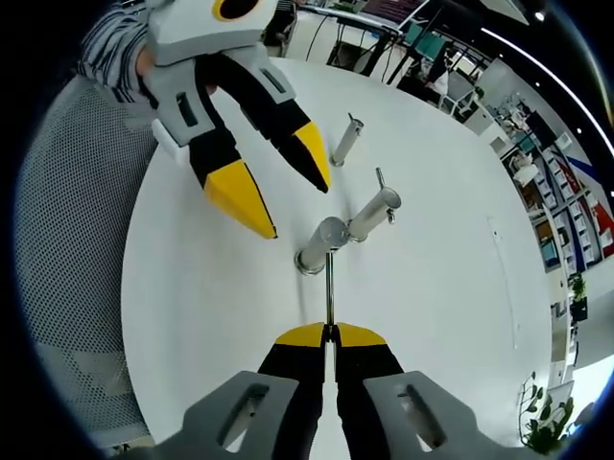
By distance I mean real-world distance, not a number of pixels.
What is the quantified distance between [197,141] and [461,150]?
59.3 cm

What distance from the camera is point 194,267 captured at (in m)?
0.142

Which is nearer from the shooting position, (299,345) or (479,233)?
(299,345)

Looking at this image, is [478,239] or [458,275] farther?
[478,239]

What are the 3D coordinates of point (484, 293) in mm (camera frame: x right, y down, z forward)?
(258, 93, 231)

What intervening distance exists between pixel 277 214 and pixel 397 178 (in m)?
0.173

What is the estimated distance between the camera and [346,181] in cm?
22.6

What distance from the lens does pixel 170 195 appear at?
15.6cm

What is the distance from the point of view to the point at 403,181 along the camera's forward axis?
26.0cm

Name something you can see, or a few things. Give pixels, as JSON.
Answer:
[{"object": "thin cotter pin", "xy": [328, 282]}]

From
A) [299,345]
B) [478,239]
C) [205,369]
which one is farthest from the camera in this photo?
[478,239]

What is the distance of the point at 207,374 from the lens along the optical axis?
110mm

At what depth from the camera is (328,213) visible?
0.656 feet

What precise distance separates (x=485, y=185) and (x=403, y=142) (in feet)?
1.005

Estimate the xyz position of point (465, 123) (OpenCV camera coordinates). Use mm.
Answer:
(2366, -1806, 2279)

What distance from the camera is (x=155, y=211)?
146 millimetres

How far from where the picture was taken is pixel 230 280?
148mm

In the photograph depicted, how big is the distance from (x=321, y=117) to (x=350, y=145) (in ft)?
0.349
